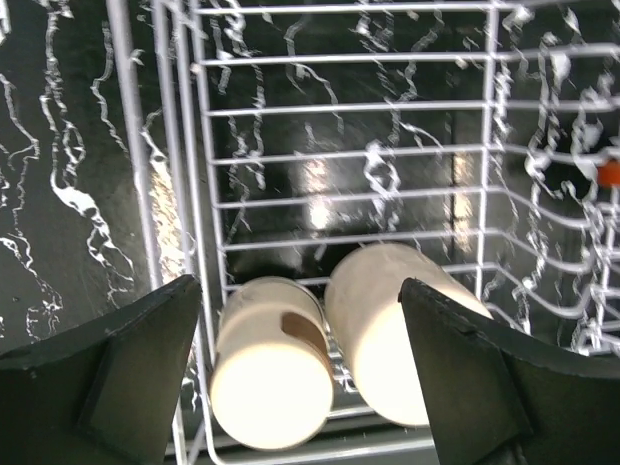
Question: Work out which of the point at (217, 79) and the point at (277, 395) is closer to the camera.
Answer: I'd say the point at (277, 395).

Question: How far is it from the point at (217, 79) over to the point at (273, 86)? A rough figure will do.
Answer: Close to 0.04 meters.

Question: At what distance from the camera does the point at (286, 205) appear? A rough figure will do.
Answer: Its depth is about 0.29 meters.

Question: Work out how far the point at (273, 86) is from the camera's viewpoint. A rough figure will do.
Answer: I'd say 0.27 meters.

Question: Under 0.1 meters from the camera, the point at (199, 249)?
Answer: Nope

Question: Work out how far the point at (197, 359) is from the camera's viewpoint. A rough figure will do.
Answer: About 0.29 meters from the camera.

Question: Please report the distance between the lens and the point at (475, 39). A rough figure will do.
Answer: About 0.28 meters.

